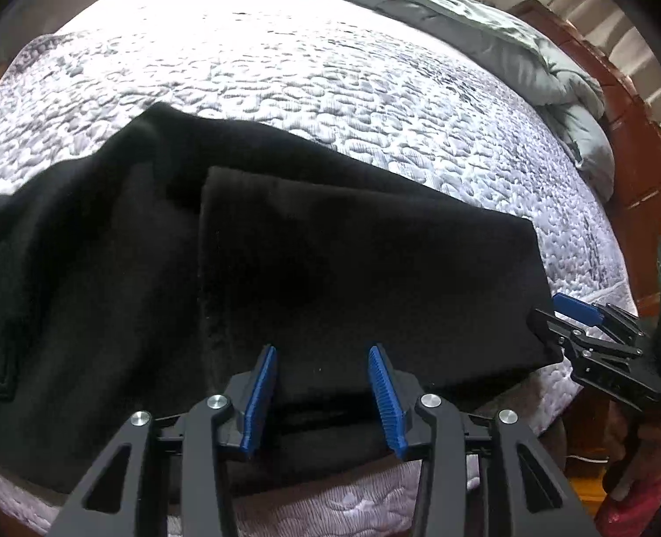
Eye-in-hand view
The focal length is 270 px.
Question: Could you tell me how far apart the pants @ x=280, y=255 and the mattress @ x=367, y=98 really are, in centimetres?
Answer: 21.3 centimetres.

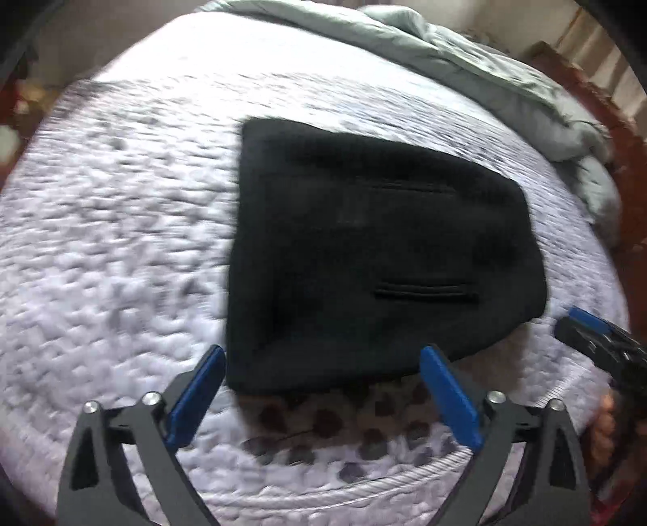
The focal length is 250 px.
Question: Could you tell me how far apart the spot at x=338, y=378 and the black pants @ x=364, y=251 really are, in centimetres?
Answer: 8.3 centimetres.

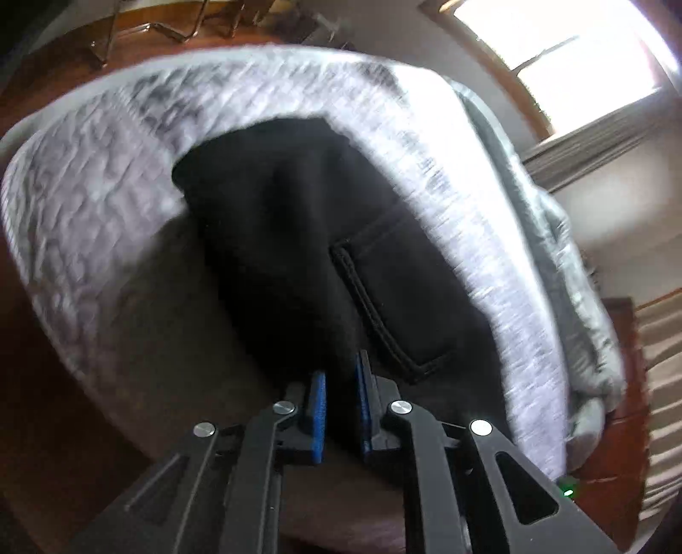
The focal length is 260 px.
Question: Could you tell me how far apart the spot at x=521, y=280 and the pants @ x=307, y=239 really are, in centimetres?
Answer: 78.2 centimetres.

